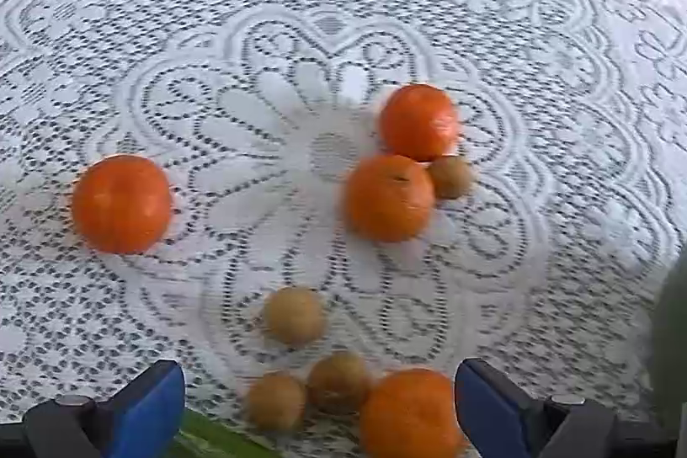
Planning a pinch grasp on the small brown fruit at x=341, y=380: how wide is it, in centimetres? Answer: Approx. 2.6cm.
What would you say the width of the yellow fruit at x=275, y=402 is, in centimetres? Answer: Approx. 2.4cm.
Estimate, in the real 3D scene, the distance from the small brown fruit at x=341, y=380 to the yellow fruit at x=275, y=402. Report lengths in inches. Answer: Approx. 1.2in.
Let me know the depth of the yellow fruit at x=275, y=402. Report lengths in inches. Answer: Approx. 9.8in.
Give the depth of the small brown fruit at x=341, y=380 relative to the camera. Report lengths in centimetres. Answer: Approx. 25.8cm.
